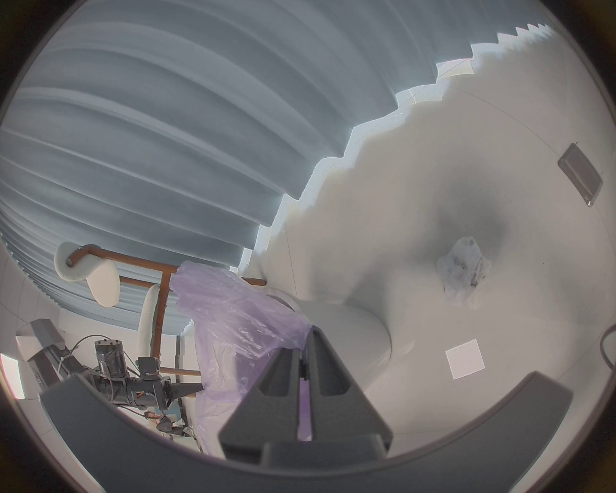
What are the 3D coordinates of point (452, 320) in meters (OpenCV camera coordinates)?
(0.253, 0.129, 0.216)

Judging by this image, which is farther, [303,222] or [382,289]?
[303,222]

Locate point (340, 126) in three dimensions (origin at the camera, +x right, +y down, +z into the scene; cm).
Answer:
(10.5, -37.5, 44.4)

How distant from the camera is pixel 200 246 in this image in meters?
0.738

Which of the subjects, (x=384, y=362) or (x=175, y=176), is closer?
(x=384, y=362)

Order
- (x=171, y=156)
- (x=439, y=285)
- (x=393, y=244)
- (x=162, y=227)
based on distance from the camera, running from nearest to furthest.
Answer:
(x=439, y=285)
(x=393, y=244)
(x=171, y=156)
(x=162, y=227)

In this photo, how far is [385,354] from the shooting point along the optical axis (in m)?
0.260

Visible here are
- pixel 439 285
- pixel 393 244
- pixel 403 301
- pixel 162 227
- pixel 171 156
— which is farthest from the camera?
pixel 162 227

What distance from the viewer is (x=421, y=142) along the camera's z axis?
0.315 m

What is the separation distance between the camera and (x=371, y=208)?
0.395 meters

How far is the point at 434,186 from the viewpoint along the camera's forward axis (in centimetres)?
28.4

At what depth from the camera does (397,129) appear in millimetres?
369

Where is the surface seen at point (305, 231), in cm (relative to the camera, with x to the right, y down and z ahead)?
(-0.6, -5.1, 56.2)

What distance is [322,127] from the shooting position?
1.336 feet

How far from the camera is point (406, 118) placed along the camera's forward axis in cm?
35.1

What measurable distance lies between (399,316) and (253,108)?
62.6 cm

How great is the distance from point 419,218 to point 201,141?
55.4cm

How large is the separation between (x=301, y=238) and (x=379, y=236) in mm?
275

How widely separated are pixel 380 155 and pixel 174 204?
0.741m

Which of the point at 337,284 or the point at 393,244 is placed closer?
the point at 393,244

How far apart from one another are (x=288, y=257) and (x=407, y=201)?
420 mm

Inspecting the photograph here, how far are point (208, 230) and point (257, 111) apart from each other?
0.490 metres

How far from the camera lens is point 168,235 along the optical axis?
0.632m
